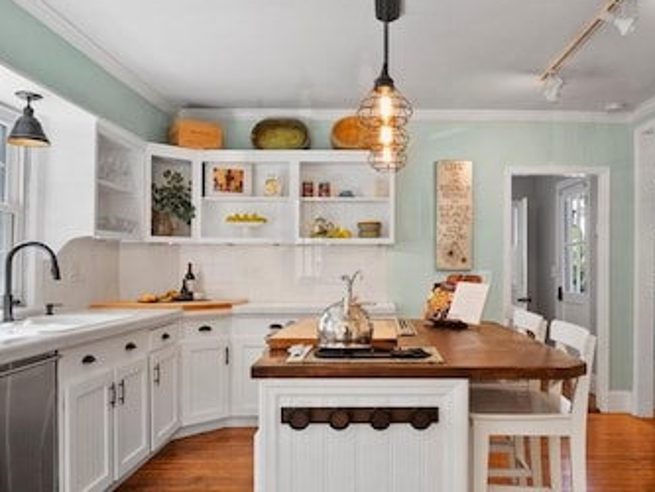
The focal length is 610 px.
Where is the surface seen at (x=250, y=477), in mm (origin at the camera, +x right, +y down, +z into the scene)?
(-441, 1351, 3546)

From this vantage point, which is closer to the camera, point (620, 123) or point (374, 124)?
point (374, 124)

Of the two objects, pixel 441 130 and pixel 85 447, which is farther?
pixel 441 130

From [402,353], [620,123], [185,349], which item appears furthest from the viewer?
[620,123]

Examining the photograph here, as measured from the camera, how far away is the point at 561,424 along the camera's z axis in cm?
200

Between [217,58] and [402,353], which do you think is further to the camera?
[217,58]

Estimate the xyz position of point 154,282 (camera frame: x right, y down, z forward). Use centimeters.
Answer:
(-139, 30, 508)

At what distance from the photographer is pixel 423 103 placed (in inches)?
199

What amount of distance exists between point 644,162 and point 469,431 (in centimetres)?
393

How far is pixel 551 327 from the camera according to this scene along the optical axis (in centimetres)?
253

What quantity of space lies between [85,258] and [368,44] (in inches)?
91.9

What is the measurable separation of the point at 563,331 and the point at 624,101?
3236mm

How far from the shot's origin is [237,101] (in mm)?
5131

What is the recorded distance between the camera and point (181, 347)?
435cm

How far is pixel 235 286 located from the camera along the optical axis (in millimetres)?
5338

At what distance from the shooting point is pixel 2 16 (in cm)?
309

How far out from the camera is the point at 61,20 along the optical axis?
3.52 metres

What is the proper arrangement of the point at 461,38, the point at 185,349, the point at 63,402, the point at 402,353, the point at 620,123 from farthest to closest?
1. the point at 620,123
2. the point at 185,349
3. the point at 461,38
4. the point at 63,402
5. the point at 402,353

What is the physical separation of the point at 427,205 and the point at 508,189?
71 cm

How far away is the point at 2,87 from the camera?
3.28 meters

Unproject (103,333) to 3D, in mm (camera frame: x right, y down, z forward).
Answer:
(-1093, 436, 3087)

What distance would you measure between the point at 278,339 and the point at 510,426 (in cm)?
96

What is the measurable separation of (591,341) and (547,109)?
11.3 feet
